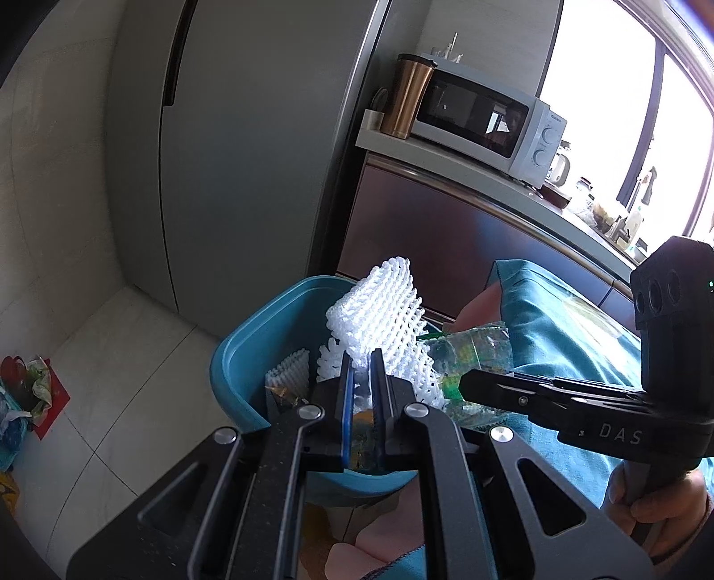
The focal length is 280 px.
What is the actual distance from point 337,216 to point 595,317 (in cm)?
57.8

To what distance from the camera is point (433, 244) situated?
0.60 m

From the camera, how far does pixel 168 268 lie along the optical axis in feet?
2.53

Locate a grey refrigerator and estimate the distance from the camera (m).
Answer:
[250, 147], 0.483 m

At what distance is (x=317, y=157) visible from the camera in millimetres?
469

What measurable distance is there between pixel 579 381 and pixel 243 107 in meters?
0.66

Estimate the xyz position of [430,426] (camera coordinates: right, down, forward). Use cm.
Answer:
(2.0, 3.9, 6.9)

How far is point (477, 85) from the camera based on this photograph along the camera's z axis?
0.51 meters

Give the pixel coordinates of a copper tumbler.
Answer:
[408, 98]

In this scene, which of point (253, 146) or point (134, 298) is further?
point (134, 298)

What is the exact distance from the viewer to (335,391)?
0.297 feet

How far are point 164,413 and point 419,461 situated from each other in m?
0.94

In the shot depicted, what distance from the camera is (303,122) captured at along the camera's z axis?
1.422 feet

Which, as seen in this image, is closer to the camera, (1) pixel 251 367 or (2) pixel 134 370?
(1) pixel 251 367

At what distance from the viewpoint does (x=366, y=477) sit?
147mm

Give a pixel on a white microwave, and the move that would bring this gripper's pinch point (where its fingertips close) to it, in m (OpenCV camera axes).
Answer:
(487, 121), offset (0.328, -0.467, 0.428)

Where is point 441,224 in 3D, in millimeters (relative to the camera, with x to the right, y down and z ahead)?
(177, -139, 569)

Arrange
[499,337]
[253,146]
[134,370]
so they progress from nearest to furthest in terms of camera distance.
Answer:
[499,337], [253,146], [134,370]

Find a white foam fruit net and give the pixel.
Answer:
(384, 312)

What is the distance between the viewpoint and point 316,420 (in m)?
0.07

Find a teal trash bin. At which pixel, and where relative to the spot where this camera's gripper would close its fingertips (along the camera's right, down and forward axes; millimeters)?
(250, 353), offset (-103, 26, 110)
